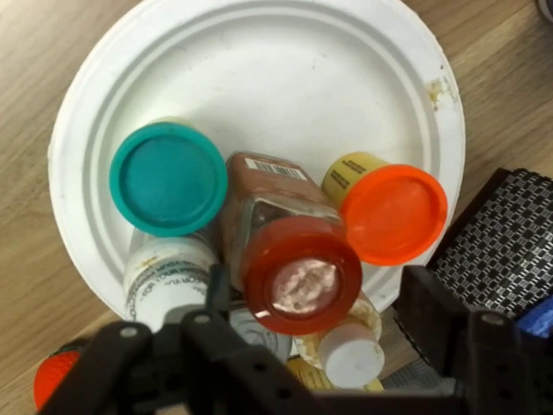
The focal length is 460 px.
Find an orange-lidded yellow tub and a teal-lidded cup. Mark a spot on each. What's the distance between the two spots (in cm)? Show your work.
Orange-lidded yellow tub: at (393, 214), depth ≈ 21.6 cm
Teal-lidded cup: at (168, 180), depth ≈ 20.0 cm
Difference across the image ≈ 10.5 cm
Depth difference = 21.6 - 20.0 = 1.6 cm
Distance = √(difference across the image² + depth difference²) = √(10.5² + 1.6²) = 10.6 cm
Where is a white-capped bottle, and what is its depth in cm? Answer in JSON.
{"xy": [351, 357], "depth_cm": 19.2}
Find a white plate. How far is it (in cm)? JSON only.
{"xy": [269, 81], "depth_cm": 23.5}
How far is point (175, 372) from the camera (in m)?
0.095
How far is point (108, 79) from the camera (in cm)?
21.0
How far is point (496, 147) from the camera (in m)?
0.267
